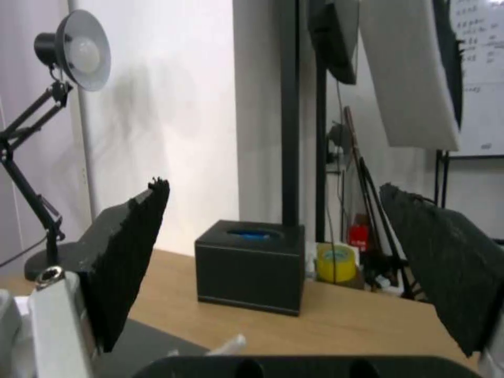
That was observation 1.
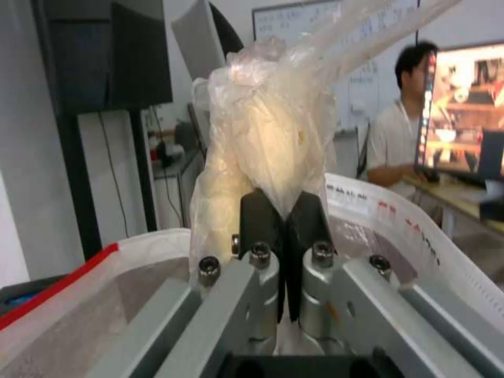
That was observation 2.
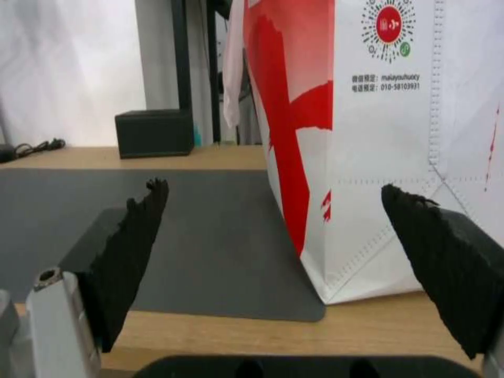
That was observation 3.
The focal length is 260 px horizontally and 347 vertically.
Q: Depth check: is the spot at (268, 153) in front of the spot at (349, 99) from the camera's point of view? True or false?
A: False.
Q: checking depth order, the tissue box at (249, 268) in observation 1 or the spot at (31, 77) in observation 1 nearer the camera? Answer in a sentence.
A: The tissue box at (249, 268) in observation 1 is nearer.
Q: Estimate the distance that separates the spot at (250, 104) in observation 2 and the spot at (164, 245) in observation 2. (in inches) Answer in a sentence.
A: They're about 8.1in apart.
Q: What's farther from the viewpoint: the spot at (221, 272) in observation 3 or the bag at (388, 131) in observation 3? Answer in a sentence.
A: The spot at (221, 272) in observation 3 is the more distant one.
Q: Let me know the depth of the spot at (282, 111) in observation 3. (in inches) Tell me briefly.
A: Maybe 10.2in.
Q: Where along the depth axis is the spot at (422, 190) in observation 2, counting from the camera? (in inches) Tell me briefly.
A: Maybe 48.7in.
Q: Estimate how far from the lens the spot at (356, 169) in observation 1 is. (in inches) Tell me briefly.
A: About 101.3in from the camera.
